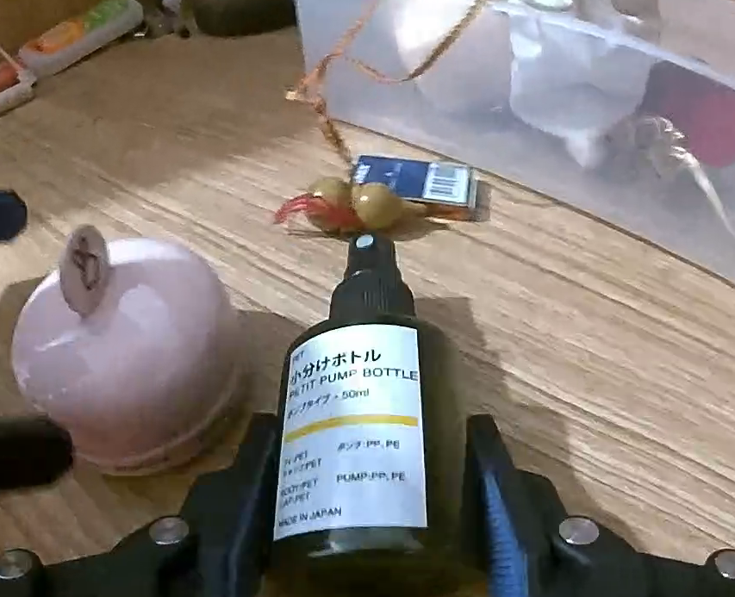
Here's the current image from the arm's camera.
Camera distance of pixel (98, 376)? (Unit: centimetres) Return JSON.
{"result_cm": 10.3}
How much more depth does pixel (709, 185) have than pixel (331, 327)? (Unit: centimetres) Return JSON.
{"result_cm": 4.0}
How far apart, point to point, are pixel (614, 82) and pixel (315, 520)? (Unit: centimetres) Return JSON.
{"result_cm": 15.3}
